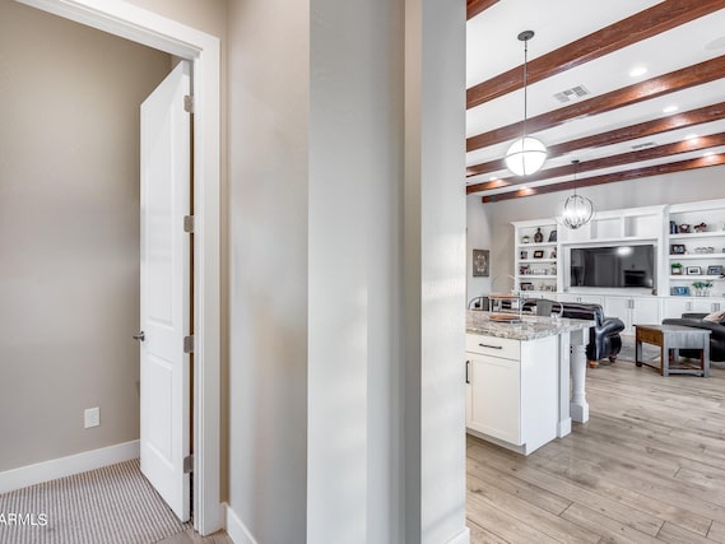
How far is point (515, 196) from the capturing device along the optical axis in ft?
31.8

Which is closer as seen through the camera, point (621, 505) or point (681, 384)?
point (621, 505)

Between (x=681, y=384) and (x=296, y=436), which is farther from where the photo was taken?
(x=681, y=384)

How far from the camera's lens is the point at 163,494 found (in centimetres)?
219

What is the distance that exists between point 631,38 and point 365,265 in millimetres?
3483

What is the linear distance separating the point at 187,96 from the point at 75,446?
2.39 m

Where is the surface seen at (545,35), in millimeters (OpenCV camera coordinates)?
(1664, -2147, 3357)

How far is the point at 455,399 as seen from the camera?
1.73 metres

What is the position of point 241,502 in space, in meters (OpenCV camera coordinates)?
(-0.59, 1.13, 1.83)

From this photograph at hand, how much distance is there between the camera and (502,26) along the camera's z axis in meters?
3.22

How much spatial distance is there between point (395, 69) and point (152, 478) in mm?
2701

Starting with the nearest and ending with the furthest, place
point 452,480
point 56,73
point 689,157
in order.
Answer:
point 452,480 < point 56,73 < point 689,157

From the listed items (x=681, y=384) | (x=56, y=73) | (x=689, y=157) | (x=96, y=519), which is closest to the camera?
(x=96, y=519)

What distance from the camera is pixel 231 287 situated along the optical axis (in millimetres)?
1966

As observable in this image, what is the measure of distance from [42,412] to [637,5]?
5300mm

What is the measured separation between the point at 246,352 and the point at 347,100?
1.22m

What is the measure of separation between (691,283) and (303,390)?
910 centimetres

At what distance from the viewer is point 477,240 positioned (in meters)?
10.3

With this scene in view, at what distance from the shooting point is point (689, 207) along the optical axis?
7.18 meters

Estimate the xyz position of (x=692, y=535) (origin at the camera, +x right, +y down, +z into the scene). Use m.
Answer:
(1.70, 1.36, 1.90)

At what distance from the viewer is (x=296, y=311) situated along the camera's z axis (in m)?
1.40

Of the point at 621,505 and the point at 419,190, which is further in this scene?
the point at 621,505

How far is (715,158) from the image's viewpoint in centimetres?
670
